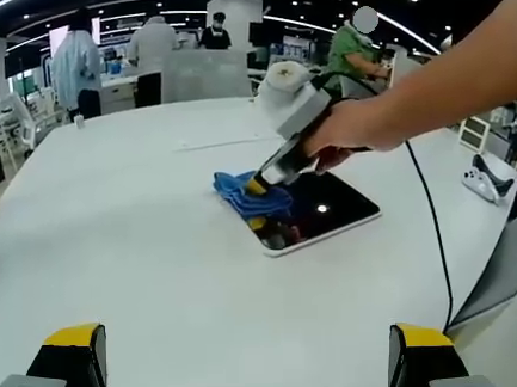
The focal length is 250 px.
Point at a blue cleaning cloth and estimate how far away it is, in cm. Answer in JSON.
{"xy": [251, 206], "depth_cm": 36.2}
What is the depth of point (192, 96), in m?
1.150
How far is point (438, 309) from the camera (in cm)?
23.1
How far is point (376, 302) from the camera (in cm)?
25.0
